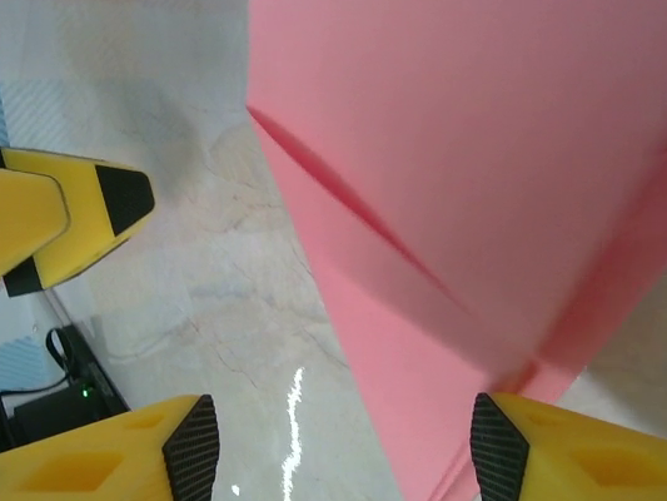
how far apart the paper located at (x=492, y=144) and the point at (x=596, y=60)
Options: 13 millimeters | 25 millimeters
25 millimeters
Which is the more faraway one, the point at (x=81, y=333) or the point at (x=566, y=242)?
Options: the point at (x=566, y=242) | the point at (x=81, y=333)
the point at (x=81, y=333)
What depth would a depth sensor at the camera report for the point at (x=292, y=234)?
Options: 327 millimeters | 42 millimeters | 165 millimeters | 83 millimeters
165 millimeters
